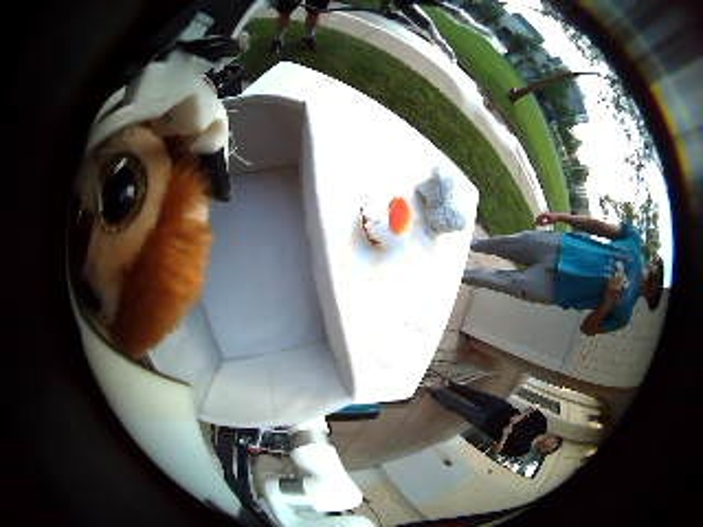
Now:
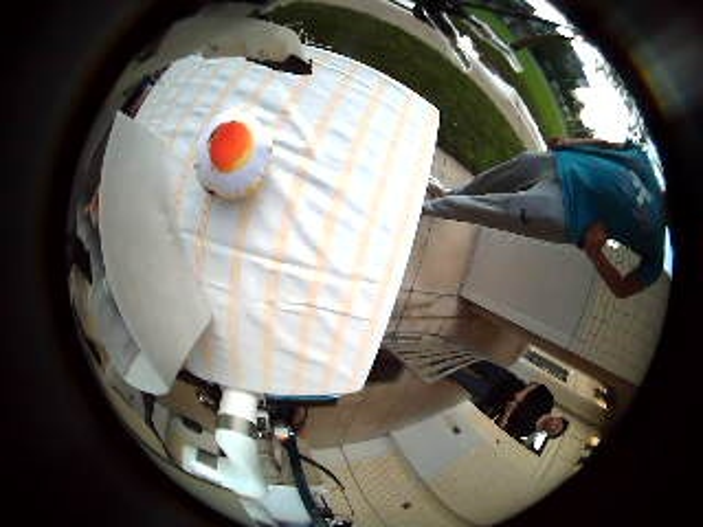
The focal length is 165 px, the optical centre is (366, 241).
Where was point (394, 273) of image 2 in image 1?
[451, 302]
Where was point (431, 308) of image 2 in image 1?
hidden
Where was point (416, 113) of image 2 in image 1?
[468, 195]
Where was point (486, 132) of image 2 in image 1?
[490, 184]
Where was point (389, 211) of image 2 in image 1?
[453, 262]
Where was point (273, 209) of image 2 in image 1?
[398, 257]
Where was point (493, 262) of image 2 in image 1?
[492, 300]
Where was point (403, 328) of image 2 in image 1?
hidden
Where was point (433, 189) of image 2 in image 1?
hidden
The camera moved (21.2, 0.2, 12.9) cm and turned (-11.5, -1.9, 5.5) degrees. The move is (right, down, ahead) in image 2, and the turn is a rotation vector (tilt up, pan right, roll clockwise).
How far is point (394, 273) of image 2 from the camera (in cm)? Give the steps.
Match in image 1: (451, 302)
Lens distortion: too large to triangulate
Estimated depth: about 30.5 cm
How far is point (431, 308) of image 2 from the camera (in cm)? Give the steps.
Match in image 1: hidden, so can't triangulate
Estimated depth: about 138.5 cm
